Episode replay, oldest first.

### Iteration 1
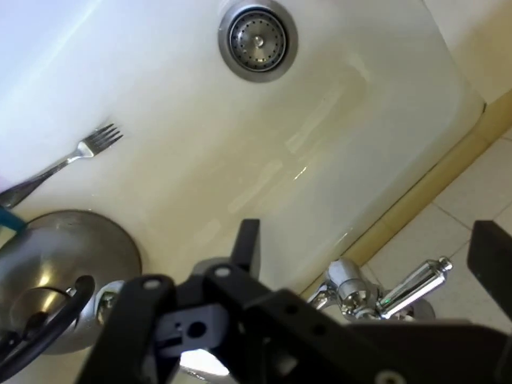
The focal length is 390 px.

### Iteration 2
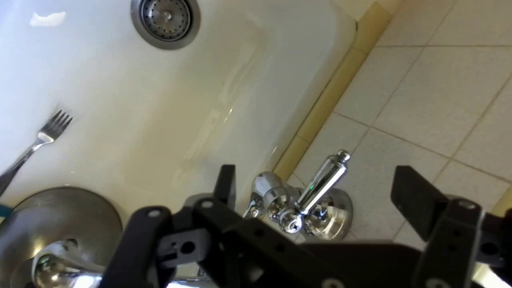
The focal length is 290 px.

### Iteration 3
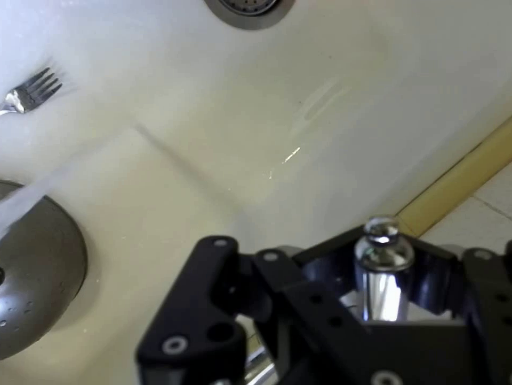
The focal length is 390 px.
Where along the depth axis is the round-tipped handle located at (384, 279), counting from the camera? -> about 10.1 cm
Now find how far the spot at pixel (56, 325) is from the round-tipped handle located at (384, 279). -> about 55.1 cm
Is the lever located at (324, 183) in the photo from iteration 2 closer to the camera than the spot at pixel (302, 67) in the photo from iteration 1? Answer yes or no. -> yes
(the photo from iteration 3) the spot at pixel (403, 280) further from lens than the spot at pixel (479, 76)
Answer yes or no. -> no
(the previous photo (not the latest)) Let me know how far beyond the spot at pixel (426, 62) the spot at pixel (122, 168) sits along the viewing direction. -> about 22.5 cm
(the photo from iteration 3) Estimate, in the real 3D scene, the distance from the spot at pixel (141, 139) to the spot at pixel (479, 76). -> about 36.5 cm
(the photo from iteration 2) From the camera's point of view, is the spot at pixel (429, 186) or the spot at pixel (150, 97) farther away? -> the spot at pixel (150, 97)
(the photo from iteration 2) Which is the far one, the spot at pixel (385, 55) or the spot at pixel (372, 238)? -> the spot at pixel (385, 55)
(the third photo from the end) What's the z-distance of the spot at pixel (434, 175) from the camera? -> about 46.2 cm
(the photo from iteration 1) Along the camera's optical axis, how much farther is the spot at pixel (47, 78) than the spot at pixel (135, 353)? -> about 45.9 cm
